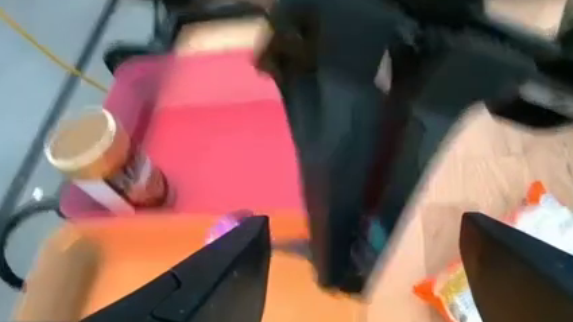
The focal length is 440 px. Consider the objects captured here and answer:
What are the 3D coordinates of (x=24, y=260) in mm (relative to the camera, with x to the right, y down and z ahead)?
(-829, 317, 1460)

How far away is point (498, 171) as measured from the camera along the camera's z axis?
14.57 inches

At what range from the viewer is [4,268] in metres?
1.279

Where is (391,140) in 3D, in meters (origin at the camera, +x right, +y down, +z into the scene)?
(0.030, -0.006, 0.123)

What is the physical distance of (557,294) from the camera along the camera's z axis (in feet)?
0.213

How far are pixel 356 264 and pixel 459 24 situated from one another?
79 millimetres

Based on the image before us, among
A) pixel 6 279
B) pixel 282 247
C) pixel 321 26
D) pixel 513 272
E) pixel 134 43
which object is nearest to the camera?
pixel 513 272

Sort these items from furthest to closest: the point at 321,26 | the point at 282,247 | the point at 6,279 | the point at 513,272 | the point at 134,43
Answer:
the point at 6,279 → the point at 134,43 → the point at 282,247 → the point at 321,26 → the point at 513,272

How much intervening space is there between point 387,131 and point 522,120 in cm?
8.8

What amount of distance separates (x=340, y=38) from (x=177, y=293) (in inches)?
2.91

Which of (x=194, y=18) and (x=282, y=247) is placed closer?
(x=282, y=247)

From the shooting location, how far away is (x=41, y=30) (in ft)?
7.731

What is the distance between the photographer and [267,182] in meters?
0.428

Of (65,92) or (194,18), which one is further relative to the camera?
(65,92)

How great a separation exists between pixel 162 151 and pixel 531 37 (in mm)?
410

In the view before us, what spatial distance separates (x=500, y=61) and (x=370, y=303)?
0.264 meters

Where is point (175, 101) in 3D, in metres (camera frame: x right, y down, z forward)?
(-0.126, -0.069, 0.515)

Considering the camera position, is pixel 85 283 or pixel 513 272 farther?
pixel 85 283

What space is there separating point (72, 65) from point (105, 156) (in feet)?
6.581

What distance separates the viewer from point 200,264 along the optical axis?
78 millimetres

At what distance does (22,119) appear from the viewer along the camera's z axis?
6.457 ft

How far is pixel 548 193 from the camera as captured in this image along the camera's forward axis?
32.1 centimetres

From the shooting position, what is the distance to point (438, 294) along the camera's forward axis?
304 mm
